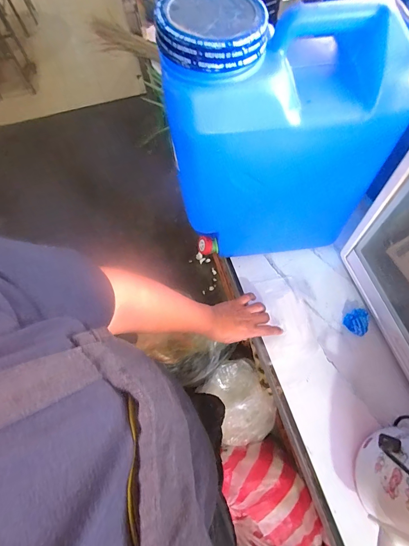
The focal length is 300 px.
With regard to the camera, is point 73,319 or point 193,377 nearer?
point 73,319

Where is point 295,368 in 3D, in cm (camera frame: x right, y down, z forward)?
(17.9, 18.6, 56.9)

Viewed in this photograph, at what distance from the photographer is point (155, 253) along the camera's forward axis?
1532 millimetres

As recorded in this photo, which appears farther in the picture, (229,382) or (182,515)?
(229,382)

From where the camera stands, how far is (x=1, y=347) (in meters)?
0.168

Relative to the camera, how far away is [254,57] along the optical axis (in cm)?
32.3

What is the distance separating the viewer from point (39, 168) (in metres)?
1.637

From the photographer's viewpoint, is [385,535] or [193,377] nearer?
[385,535]

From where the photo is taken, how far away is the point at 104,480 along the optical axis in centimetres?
16.7

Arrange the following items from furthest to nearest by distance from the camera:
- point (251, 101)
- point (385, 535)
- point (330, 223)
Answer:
1. point (330, 223)
2. point (385, 535)
3. point (251, 101)

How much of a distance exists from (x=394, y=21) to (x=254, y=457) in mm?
1067

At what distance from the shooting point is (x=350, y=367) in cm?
55.5

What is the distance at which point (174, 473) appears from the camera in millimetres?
203

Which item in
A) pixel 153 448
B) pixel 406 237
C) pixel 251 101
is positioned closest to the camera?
pixel 153 448

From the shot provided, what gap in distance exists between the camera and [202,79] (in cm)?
33.1

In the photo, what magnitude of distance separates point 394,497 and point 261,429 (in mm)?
668

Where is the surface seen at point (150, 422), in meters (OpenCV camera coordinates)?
(-0.034, 0.097, 0.197)

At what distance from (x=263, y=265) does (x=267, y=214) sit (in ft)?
0.475

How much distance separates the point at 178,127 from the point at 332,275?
1.467 feet

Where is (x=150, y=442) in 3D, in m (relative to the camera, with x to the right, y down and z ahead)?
(-0.034, 0.108, 0.192)

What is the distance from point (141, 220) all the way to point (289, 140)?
1299 mm

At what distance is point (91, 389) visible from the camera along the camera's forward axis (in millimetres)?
190
